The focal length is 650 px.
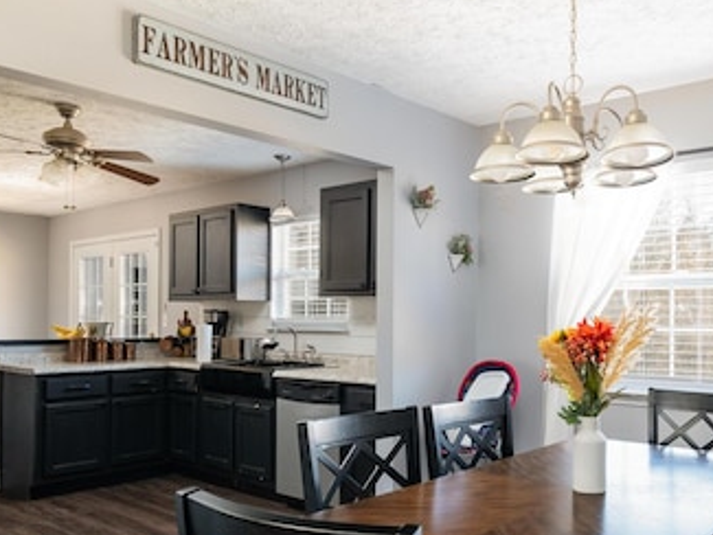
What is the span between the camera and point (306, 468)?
188 cm

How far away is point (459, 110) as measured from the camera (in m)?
4.07

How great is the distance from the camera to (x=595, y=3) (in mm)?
2633

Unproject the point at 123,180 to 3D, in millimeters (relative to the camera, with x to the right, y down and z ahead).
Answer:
(-2066, -758, 6512)

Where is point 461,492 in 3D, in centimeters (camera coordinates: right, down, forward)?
(32, 67, 185)

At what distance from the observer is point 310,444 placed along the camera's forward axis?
75.3 inches

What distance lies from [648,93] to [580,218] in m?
0.79

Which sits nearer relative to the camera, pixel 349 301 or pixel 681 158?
pixel 681 158

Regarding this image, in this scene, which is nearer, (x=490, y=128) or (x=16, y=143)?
(x=490, y=128)

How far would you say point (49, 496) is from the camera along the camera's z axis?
4934mm

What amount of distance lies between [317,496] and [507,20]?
7.03 ft

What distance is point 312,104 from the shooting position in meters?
3.40

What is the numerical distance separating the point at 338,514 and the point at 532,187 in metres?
1.26

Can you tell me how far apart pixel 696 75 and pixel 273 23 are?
214cm

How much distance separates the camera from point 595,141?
6.57 ft

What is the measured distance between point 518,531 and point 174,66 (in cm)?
232

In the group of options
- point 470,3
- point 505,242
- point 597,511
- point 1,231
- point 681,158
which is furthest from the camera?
point 1,231

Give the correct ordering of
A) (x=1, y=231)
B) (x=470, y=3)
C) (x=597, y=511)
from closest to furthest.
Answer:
(x=597, y=511) → (x=470, y=3) → (x=1, y=231)

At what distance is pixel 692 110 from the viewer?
11.0ft

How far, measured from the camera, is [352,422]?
206 cm

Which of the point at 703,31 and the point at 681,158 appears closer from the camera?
the point at 703,31

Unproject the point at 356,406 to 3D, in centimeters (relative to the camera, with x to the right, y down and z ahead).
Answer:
(2, 90, 411)

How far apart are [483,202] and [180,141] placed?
2279 mm
